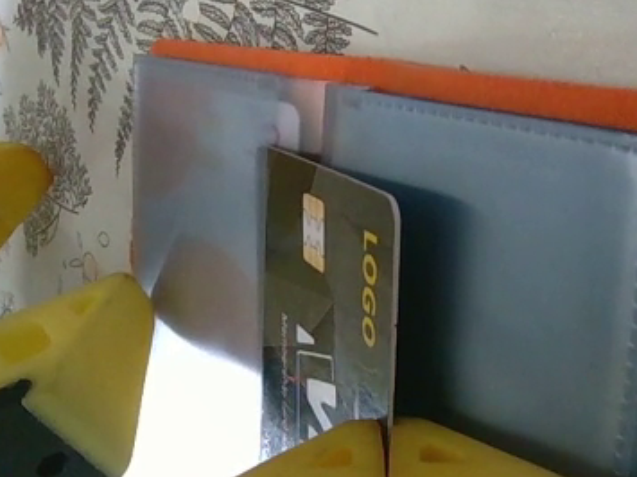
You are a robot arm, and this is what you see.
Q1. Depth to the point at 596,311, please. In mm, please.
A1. It's roughly 78 millimetres from the lens.

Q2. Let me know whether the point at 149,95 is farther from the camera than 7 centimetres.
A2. yes

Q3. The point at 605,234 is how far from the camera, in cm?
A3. Roughly 7.6 centimetres.

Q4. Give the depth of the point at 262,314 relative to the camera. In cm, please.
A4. 13.2 centimetres from the camera.

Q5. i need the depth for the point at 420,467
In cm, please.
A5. 7.7 centimetres from the camera.

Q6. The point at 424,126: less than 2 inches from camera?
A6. no

